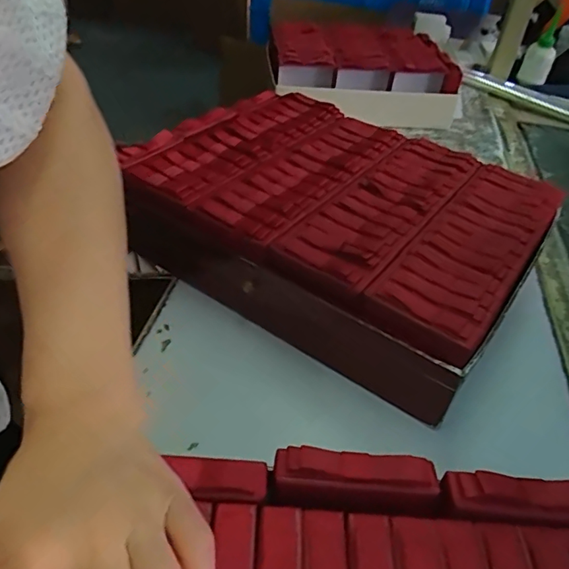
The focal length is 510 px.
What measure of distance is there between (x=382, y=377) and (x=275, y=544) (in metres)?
0.194

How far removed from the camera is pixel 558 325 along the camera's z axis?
507mm

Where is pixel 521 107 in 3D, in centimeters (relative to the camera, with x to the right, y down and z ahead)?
(45.0, -33.7, 96.3)

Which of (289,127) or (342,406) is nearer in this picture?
(342,406)

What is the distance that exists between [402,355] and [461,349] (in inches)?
1.82

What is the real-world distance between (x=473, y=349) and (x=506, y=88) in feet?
2.499

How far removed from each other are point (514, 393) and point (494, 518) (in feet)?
0.673

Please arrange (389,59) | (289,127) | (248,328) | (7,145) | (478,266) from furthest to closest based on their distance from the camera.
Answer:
(389,59), (289,127), (248,328), (478,266), (7,145)

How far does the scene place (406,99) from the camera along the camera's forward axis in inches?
32.21

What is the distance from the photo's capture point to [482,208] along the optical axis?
49.1 cm

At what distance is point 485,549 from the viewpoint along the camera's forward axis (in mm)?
249

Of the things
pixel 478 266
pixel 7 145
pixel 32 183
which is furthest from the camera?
pixel 478 266

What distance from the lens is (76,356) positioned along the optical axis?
248mm

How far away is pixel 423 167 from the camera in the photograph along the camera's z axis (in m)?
0.549

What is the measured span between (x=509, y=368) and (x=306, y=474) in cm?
26.5

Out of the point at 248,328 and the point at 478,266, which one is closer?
the point at 478,266

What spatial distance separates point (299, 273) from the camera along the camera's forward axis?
0.422 meters

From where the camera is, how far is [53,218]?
26.5 cm

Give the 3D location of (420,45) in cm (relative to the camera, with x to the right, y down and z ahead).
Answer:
(23.5, -41.5, 87.9)

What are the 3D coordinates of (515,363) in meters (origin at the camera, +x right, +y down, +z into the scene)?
(0.210, 0.072, 0.463)

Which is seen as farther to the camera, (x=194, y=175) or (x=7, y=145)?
(x=194, y=175)

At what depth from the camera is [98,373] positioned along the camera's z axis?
0.248 m

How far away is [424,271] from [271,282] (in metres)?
0.128
